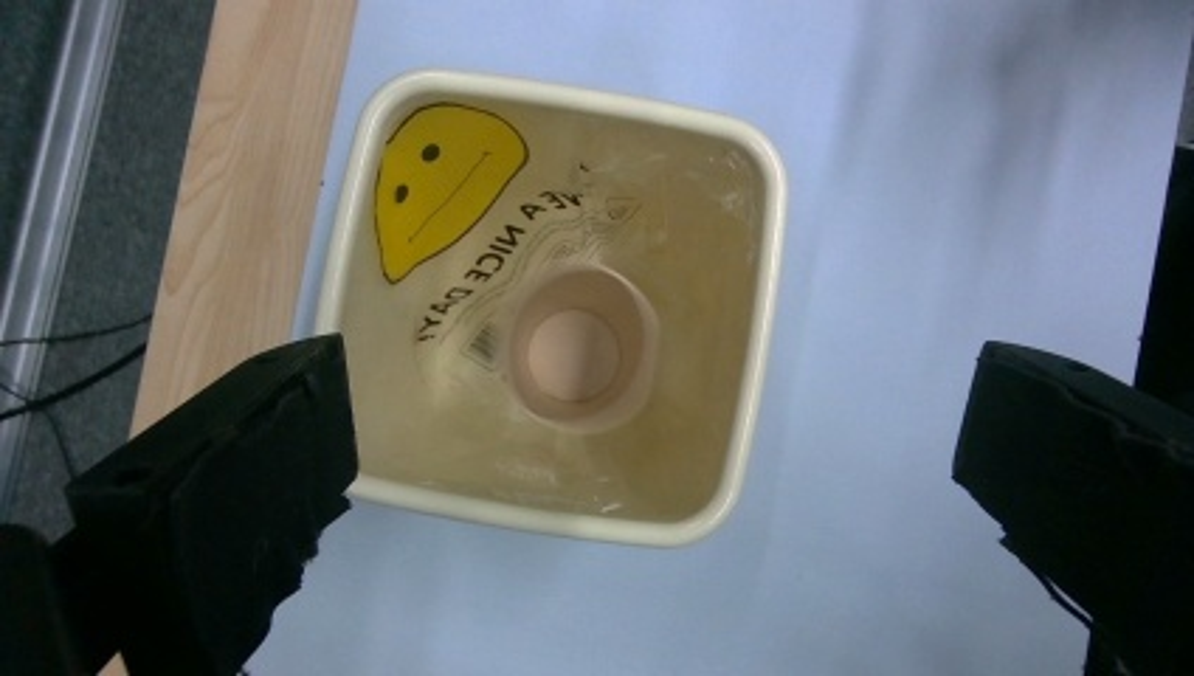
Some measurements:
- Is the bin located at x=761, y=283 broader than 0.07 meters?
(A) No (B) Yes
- B
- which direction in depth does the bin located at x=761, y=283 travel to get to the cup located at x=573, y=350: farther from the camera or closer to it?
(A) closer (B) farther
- B
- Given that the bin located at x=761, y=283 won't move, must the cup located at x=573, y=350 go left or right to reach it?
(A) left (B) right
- B
